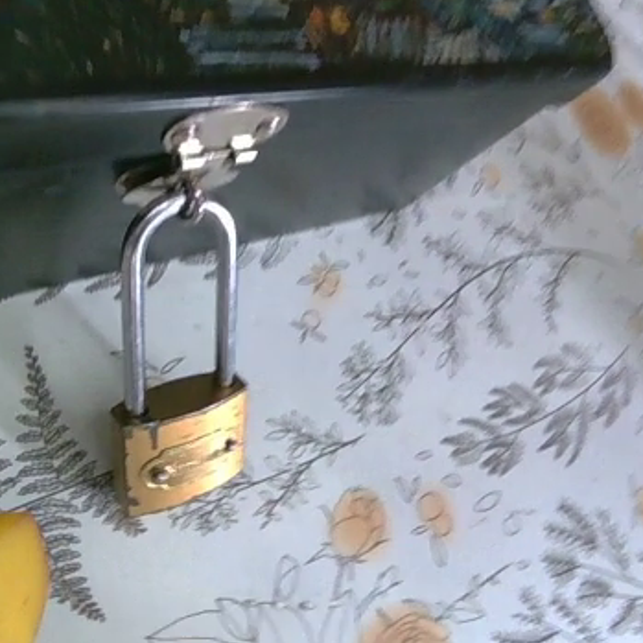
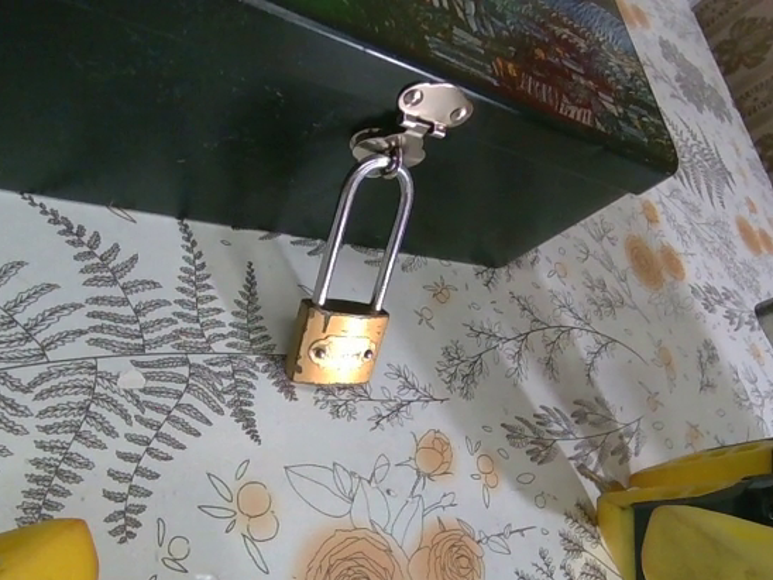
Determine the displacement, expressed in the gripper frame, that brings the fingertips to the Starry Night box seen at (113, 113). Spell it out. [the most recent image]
Six centimetres to the left, six centimetres up and seven centimetres forward.
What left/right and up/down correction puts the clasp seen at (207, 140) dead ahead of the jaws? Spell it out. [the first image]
Two centimetres to the left and four centimetres up.
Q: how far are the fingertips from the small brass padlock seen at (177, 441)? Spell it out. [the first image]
Seven centimetres.
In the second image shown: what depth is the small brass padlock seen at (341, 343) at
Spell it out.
Seventeen centimetres.
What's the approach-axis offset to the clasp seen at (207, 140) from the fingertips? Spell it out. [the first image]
Five centimetres.
